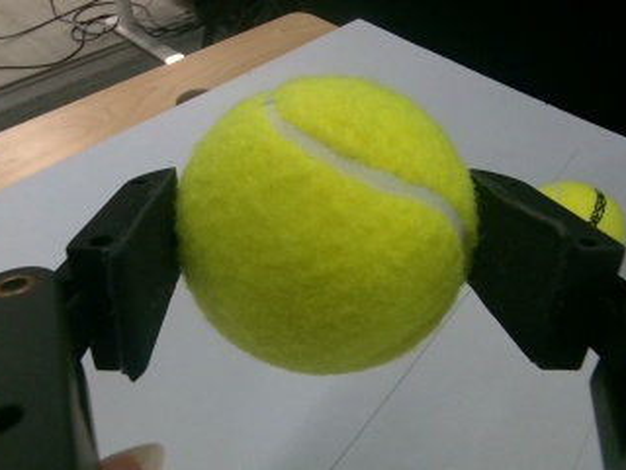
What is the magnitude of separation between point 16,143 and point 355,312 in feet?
1.383

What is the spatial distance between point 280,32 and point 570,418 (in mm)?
518

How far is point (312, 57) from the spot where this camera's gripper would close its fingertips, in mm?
416

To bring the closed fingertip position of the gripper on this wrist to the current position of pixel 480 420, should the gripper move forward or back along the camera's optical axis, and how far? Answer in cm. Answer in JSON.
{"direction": "forward", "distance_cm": 12.9}

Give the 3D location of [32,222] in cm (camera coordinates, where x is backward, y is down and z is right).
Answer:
(-29.0, -0.9, -19.9)

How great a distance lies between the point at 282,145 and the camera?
0.216 ft

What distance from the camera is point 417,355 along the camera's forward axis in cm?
25.8

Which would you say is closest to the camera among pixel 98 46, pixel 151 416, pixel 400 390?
pixel 151 416

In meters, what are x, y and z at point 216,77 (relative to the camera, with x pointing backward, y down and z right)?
(-0.473, -0.177, -0.110)

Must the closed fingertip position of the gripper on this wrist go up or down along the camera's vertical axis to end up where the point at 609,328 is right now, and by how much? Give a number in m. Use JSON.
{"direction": "down", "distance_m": 0.021}

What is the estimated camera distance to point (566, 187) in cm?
27.7

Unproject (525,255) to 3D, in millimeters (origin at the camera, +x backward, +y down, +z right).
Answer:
(-86, 4, 42)

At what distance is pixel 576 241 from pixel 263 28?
1.861 ft

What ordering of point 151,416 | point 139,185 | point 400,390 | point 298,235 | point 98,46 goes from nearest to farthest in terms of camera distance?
point 298,235 < point 139,185 < point 151,416 < point 400,390 < point 98,46

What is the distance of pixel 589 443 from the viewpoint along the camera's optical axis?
0.236m

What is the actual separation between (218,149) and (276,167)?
0.014m

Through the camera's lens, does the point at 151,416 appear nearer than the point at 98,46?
Yes

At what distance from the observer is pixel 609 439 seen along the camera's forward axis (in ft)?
0.225

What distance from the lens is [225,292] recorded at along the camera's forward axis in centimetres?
7.2

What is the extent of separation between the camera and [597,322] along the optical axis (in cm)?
7.9

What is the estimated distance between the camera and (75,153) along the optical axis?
372 millimetres

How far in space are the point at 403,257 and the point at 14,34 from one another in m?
2.319

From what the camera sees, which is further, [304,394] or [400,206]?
[304,394]

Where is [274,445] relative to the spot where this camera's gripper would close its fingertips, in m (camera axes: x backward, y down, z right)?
(-0.108, 0.112, -0.019)

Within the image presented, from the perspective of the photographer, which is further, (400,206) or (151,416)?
(151,416)

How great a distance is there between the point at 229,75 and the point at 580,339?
467 millimetres

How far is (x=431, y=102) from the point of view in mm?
440
